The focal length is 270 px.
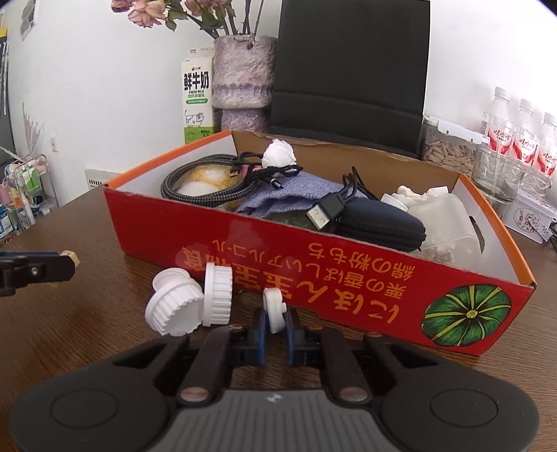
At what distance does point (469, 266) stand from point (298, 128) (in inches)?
14.04

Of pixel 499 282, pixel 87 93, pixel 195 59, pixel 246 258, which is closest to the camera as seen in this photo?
pixel 499 282

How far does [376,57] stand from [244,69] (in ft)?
0.745

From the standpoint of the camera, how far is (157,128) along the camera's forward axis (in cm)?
72.3

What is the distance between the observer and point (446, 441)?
31 millimetres

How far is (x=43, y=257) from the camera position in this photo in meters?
0.125

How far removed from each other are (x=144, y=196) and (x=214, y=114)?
1.391ft

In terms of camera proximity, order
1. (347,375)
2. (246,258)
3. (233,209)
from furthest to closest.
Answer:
1. (233,209)
2. (246,258)
3. (347,375)

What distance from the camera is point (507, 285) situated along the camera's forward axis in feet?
0.358

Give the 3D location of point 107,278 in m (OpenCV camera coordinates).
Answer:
(-0.152, 0.044, 0.201)

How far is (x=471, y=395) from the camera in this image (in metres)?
0.042

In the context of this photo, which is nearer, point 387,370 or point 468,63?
point 387,370

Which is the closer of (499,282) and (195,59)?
(499,282)

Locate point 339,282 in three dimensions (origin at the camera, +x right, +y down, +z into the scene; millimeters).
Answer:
(36, 33, 153)

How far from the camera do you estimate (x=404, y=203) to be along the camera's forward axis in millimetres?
259

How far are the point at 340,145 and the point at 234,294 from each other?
0.237 m

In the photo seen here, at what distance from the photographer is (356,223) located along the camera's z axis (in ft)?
0.556

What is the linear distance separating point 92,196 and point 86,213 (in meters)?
0.065

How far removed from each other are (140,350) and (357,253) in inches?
4.39

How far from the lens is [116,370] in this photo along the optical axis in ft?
0.178

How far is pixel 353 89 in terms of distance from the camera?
0.381 metres

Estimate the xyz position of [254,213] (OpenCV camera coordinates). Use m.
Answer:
(-0.019, -0.010, 0.211)

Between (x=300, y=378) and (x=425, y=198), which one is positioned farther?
(x=425, y=198)
